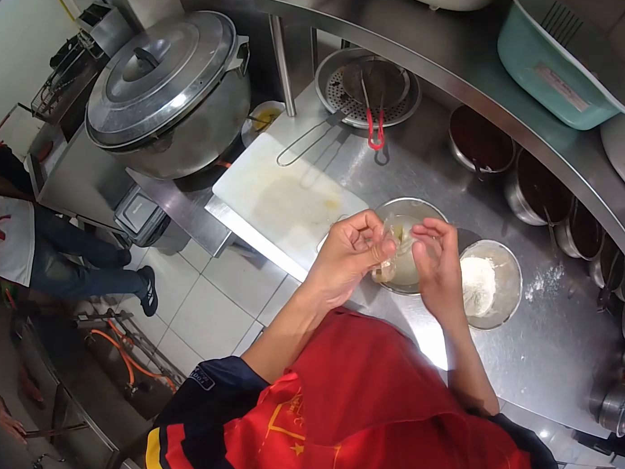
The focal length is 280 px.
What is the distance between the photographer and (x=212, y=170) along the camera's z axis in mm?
855

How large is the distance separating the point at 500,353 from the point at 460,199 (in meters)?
0.409

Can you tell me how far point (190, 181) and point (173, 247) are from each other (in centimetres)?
80.2

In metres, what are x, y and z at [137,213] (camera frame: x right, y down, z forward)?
(-0.779, -0.082, 1.048)

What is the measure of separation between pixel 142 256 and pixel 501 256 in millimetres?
1789

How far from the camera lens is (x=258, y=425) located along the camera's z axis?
19.6cm

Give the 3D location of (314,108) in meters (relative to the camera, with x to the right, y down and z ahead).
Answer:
(0.001, -0.341, 0.698)

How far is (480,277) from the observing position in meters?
0.543

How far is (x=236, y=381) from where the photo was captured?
0.346m

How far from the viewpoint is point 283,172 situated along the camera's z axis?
0.631 m

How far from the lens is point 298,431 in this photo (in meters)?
0.192

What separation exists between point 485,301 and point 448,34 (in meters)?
0.543

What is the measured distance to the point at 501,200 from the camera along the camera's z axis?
587mm

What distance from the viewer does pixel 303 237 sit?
59.8 cm

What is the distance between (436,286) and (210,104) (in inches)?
24.05

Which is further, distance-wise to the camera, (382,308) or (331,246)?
(382,308)

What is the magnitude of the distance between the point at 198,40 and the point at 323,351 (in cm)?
72.6

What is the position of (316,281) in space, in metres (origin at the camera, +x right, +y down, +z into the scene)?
(0.005, 0.053, 0.312)

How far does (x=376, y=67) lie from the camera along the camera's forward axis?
2.042 ft
